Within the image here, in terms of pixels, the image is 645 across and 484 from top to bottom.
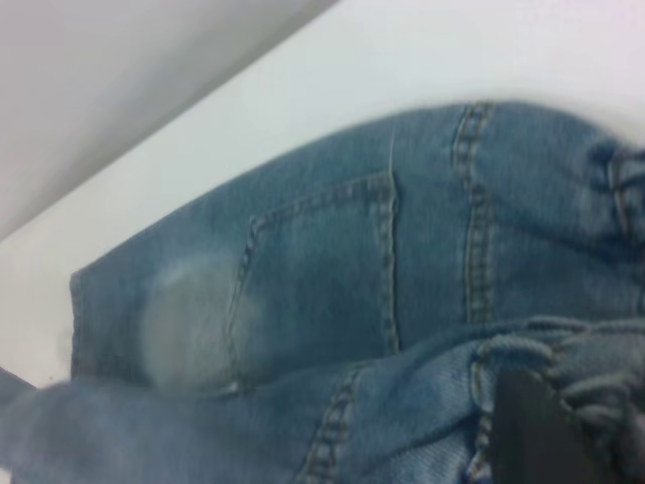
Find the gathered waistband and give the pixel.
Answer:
(594, 368)

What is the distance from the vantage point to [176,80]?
0.478 metres

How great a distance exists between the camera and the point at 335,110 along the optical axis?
13.13 inches

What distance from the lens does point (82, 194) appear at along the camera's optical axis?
0.589 m

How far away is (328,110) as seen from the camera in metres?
0.338

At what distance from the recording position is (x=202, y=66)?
0.464 meters

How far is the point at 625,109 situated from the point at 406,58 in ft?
0.363

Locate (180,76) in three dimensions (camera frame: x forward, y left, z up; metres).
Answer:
(0.474, 0.105, 0.132)

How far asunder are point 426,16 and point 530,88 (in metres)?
0.069

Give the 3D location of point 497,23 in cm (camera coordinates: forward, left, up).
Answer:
(26.0, -7.6, 9.4)

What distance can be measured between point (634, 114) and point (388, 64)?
125 mm

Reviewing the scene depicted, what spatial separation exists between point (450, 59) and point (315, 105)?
9.3 cm

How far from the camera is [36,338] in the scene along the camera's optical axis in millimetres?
621

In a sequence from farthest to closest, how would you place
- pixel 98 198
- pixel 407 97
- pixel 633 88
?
pixel 98 198 > pixel 407 97 > pixel 633 88

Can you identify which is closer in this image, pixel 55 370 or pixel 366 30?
pixel 366 30

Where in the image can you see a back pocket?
[323,262]

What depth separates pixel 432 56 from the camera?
0.283m

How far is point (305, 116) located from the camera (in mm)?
353

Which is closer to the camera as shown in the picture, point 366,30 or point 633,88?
point 633,88
